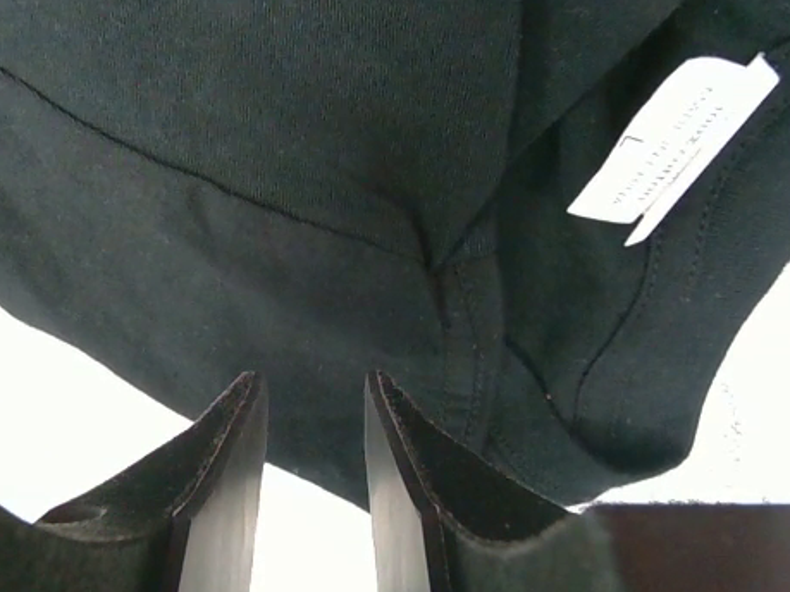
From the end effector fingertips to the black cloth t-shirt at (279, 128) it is 2.2 inches.
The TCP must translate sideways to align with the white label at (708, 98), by 2.4 inches right.
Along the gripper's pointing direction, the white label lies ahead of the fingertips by 0.4 inches.
